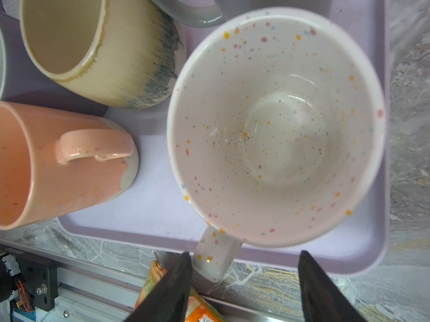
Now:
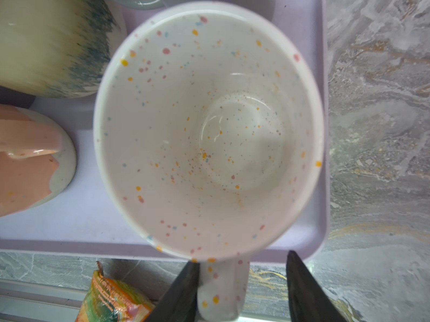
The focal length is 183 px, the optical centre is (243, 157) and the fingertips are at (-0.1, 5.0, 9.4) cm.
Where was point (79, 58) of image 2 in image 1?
[153, 75]
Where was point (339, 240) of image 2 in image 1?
[397, 255]
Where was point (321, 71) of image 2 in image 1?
[382, 75]
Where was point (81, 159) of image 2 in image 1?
[142, 161]
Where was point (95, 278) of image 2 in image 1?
[154, 268]
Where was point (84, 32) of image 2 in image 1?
[159, 52]
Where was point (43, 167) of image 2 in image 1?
[117, 167]
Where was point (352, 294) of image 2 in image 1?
[412, 315]
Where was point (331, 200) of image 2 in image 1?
[390, 211]
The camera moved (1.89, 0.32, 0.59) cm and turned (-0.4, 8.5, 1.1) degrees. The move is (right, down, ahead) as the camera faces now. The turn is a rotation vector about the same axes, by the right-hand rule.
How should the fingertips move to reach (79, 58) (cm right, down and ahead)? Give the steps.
Match in image 1: (153, 75)
Lens distortion: small
Corrected for the turn = (153, 75) rotated by (0.4, -8.5, -1.1) degrees = (114, 68)
Disparity in x = 114 - 79 = 35 px
Pixels from centre = 114 - 243 = -129 px
Depth = (focal length · move right - pixels from centre · move ahead) / disparity = (183 · 1.89 - (-129) · 0.59) / 35 = (345.87 - (-76.11)) / 35 = 421.98 / 35 = 12.1 cm
Right of the camera ≈ -10.9 cm
Down from the camera ≈ -6.2 cm
From the fingertips = (right, down, depth) - fingertips = (-10.9, -6.2, 12.1) - (-0.1, 5.0, 9.4) = (-10.8, -11.2, 2.7) cm
Would closing now pinch that exact spot? no
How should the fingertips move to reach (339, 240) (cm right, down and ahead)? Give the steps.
Match in image 1: (397, 255)
Lens distortion: small
Corrected for the turn = (397, 255) rotated by (0.4, -8.5, -1.1) degrees = (357, 241)
Disparity in x = 357 - 339 = 18 px
Pixels from centre = 357 - 243 = 114 px
Depth = (focal length · move right - pixels from centre · move ahead) / disparity = (183 · 1.89 - 114 · 0.59) / 18 = (345.87 - 67.26) / 18 = 278.61 / 18 = 15.5 cm
Right of the camera ≈ 8.1 cm
Down from the camera ≈ 6.6 cm
From the fingertips = (right, down, depth) - fingertips = (8.1, 6.6, 15.5) - (-0.1, 5.0, 9.4) = (8.2, 1.6, 6.1) cm
Would closing now pinch that exact spot? no
